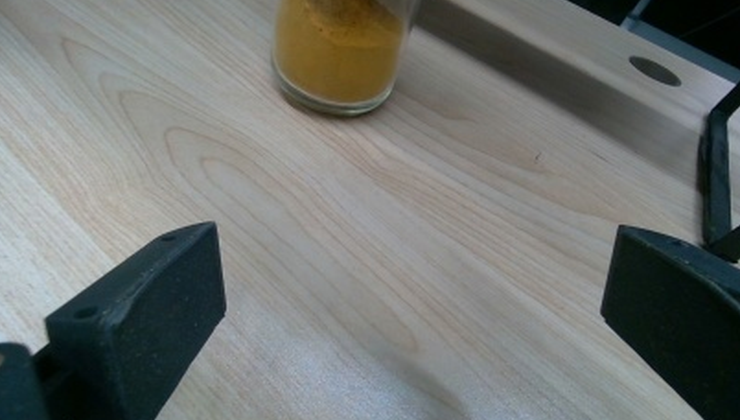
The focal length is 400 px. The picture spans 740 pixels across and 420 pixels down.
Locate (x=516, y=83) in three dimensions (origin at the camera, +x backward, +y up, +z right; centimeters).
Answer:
(-34.5, 11.0, 12.8)

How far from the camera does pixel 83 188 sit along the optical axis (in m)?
0.180

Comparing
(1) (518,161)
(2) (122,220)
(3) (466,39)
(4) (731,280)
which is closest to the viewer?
(4) (731,280)

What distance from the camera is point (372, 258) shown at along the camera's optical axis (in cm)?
19.0

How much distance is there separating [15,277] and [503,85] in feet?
1.102

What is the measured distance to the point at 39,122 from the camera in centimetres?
19.9

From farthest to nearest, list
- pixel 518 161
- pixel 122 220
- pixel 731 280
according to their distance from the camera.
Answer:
pixel 518 161 → pixel 122 220 → pixel 731 280

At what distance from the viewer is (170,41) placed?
0.264m

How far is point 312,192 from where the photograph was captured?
20.8cm

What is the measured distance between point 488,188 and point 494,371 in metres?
0.112

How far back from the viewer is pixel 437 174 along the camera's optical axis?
0.788 ft

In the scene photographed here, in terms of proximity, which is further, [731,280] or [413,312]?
[413,312]

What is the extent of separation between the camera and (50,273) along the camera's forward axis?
0.154 meters

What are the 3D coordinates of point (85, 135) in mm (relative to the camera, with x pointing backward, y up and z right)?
(-200, 37, -142)

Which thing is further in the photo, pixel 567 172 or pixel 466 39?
pixel 466 39

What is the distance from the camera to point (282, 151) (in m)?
0.222

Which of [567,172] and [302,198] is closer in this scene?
[302,198]

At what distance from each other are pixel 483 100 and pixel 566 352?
20.1 centimetres

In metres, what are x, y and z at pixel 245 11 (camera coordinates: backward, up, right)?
(-0.315, 0.156, -0.098)

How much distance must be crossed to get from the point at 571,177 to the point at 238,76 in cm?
23.3

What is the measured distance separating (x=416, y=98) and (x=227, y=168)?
0.149 metres

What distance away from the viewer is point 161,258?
0.231 feet

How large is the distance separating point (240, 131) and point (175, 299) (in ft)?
0.554
